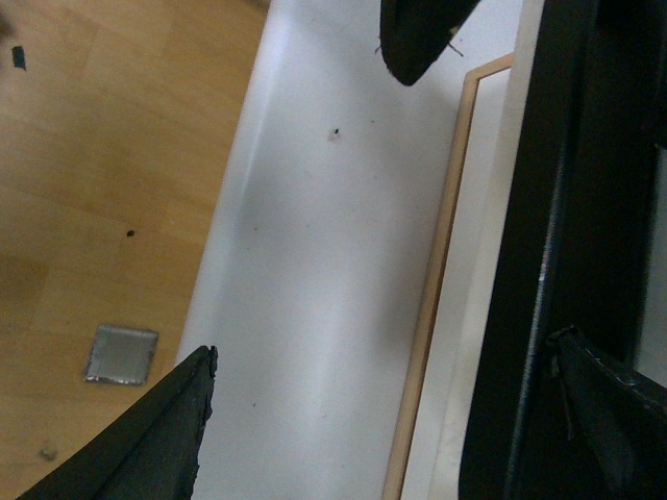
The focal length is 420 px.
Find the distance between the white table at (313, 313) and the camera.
26.2 cm
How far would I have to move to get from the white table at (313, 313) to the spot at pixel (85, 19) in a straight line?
92.6 cm
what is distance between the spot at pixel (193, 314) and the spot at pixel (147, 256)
72.7 cm
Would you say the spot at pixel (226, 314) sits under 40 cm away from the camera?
Yes
